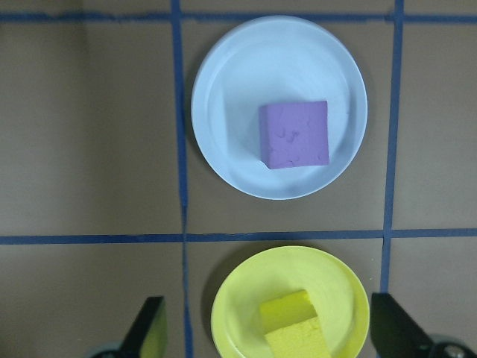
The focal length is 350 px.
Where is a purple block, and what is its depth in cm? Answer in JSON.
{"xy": [296, 133], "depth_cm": 32.8}
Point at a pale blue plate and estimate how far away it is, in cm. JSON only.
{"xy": [223, 112], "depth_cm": 38.4}
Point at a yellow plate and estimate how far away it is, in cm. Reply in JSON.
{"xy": [246, 297], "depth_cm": 42.3}
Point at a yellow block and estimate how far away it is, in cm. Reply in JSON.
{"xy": [296, 327], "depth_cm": 36.8}
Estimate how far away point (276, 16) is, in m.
0.372
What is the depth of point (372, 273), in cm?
42.9
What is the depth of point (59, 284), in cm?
41.4
